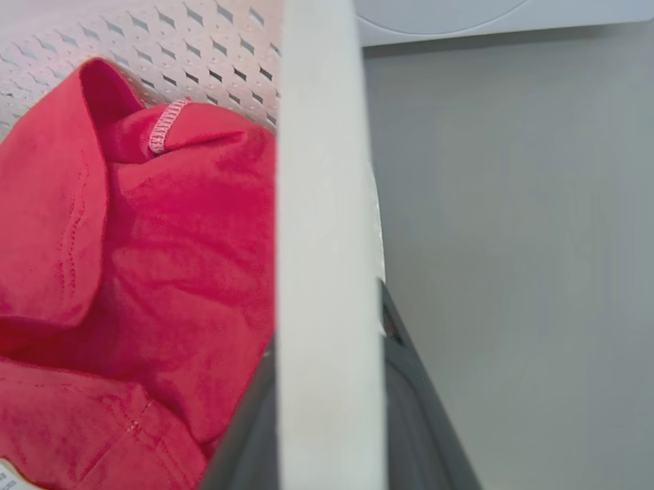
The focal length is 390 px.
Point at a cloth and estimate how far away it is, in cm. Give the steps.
Pixel: (100, 320)
Edge pixels: (18, 469), (198, 104)
Size in the image = √((198 − 18)² + (469 − 104)²) = 407 px
Physical size ≈ 15.8 cm
Depth = focal length × physical size / size in the image = 390 × 15.8 / 407 = 15.1 cm
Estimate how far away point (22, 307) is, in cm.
14.9
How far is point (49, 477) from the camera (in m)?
0.146
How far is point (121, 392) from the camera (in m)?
0.145
